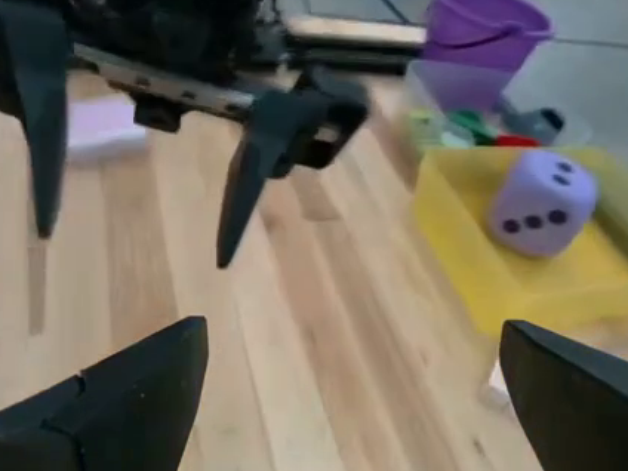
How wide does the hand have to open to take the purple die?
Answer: 8.0 centimetres
